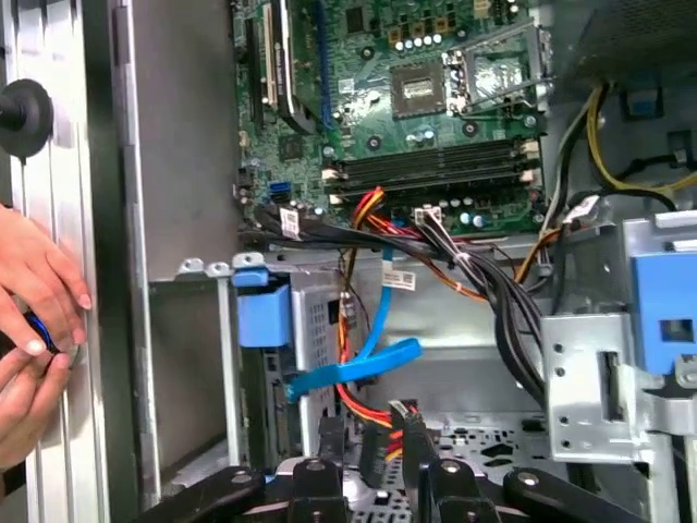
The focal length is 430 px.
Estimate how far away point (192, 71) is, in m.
0.321
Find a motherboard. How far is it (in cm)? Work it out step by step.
Position in the image: (407, 97)
Edges: (240, 117), (543, 117)
Size in the image = 543 - 240 = 303 px
Actual size ≈ 24.8 cm
Depth = focal length × actual size / size in the image = 430 × 24.8 / 303 = 35.2 cm
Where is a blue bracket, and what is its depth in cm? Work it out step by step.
Position in the image: (664, 275)
Edges: (665, 253), (665, 374)
Size in the image = 374 - 253 = 121 px
Actual size ≈ 4.6 cm
Depth = focal length × actual size / size in the image = 430 × 4.6 / 121 = 16.3 cm
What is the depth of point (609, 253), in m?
0.193
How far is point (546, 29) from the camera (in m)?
0.293
